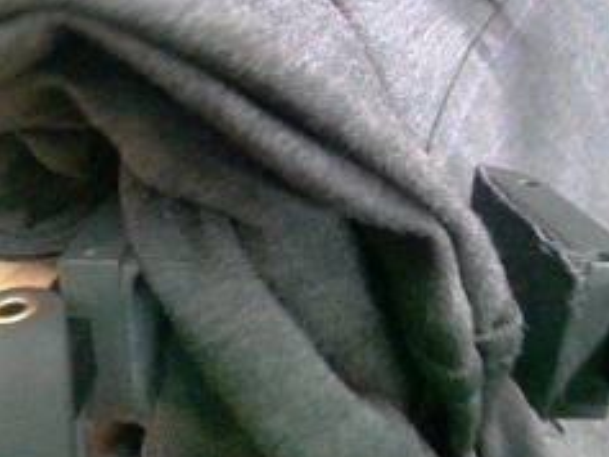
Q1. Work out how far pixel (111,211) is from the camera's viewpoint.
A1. 3.2 in

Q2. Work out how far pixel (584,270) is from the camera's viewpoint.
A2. 2.7 in

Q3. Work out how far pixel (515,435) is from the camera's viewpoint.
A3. 3.7 in

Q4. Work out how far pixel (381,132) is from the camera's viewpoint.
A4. 2.6 in

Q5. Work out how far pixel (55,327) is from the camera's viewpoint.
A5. 2.5 in

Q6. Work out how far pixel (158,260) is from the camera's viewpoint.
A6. 2.7 in

